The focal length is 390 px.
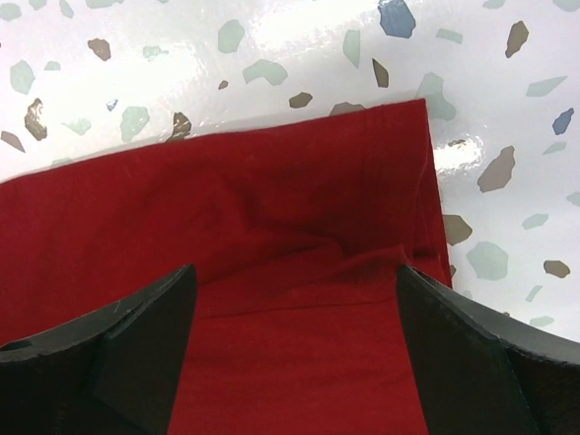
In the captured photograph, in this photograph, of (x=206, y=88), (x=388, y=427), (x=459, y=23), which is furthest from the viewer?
(x=388, y=427)

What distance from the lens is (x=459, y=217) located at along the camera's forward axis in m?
0.183

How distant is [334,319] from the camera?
21.0cm

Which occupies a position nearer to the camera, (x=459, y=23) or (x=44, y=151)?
(x=459, y=23)

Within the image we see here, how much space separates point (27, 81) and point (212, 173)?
0.099 meters

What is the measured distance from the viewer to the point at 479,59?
15.7cm

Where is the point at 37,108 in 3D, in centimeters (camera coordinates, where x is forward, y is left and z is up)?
(19.2, 12.3, 5.3)

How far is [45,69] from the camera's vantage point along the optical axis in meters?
0.184

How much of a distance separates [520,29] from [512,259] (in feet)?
0.340

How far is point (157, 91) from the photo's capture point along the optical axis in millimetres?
181

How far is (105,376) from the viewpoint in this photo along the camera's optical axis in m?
0.080

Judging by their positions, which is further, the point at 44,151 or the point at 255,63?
the point at 44,151

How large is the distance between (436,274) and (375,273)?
0.096ft

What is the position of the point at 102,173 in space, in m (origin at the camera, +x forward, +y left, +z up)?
(0.194, 0.093, 0.022)

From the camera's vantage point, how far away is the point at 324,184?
0.181 meters

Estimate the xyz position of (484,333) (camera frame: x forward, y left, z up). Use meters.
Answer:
(0.081, -0.042, -0.025)

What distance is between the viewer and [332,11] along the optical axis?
158mm

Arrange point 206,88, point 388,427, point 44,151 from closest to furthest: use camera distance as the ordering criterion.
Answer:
point 206,88, point 44,151, point 388,427

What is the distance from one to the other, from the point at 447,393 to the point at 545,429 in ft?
0.129

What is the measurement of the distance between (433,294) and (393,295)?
0.089 metres

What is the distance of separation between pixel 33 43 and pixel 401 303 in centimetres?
19.8

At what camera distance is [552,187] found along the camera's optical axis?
0.172 m

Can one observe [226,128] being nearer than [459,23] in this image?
No
